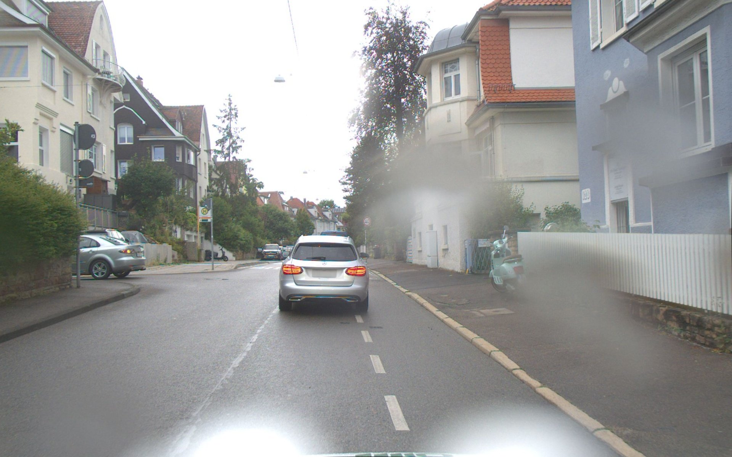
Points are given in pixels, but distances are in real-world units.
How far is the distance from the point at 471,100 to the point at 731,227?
16.7 meters

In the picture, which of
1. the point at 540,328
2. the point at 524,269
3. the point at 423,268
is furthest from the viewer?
the point at 423,268

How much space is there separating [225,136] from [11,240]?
56.2 meters

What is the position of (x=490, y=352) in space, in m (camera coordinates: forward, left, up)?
(8.00, -1.55, -1.58)

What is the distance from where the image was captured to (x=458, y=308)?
40.1ft

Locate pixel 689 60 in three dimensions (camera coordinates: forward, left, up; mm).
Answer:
(9716, -5003, 2478)

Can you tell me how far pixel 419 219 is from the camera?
29393mm

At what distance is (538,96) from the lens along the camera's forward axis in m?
21.4

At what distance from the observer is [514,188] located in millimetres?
21537

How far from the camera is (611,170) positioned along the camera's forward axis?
14021 mm

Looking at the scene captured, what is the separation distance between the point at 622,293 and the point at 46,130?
96.7 ft

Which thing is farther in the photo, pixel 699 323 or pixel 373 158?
pixel 373 158

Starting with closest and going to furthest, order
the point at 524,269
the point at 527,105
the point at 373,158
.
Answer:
the point at 524,269 < the point at 527,105 < the point at 373,158

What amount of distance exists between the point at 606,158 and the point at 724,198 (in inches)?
231

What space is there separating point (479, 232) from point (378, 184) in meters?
14.9

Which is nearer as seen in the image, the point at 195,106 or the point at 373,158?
the point at 373,158

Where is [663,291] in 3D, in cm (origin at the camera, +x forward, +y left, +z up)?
(871, -412, -90)

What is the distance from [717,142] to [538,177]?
13.0 metres

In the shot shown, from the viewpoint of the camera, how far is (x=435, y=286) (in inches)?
663

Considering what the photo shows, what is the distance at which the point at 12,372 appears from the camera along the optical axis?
6.67 metres

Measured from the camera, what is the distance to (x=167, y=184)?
37.4 m

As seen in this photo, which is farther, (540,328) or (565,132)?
(565,132)

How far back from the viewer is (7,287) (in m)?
11.5
